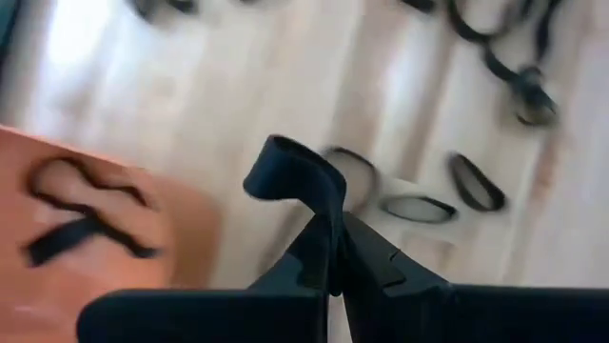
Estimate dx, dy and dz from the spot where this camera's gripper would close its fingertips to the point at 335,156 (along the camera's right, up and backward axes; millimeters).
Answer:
(15, 34, -156)

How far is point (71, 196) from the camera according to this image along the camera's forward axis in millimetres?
285

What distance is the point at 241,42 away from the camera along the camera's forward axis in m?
0.28

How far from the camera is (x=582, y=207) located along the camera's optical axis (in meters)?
0.25

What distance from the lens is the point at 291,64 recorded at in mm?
274

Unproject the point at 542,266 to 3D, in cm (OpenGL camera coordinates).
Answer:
(19.2, -7.5, -24.7)

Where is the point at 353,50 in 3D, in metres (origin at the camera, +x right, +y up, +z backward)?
(0.041, 0.109, -0.269)

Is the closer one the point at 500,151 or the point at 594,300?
the point at 594,300

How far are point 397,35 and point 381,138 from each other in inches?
3.59

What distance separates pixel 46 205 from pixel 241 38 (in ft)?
0.79

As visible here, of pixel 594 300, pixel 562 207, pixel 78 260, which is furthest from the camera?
pixel 78 260

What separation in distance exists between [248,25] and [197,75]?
0.215 ft

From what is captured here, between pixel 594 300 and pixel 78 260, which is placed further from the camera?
pixel 78 260

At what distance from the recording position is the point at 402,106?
263mm

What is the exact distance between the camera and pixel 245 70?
277 millimetres

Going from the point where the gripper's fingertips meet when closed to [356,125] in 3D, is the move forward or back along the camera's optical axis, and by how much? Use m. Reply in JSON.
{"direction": "forward", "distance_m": 0.157}

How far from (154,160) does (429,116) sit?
0.810ft

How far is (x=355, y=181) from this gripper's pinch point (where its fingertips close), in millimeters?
157

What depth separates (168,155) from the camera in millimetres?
280

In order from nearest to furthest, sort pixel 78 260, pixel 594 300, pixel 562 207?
pixel 594 300 < pixel 562 207 < pixel 78 260

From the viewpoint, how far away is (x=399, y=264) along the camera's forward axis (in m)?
0.07

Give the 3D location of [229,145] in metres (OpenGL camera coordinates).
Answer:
(-0.069, 0.026, -0.275)

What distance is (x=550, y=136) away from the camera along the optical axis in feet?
0.82

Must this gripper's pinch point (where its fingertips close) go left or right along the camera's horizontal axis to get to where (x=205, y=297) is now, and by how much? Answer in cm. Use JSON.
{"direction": "left", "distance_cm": 2.2}

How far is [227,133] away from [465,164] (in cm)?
20.6

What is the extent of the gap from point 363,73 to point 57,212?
308mm

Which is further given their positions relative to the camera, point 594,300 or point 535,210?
point 535,210
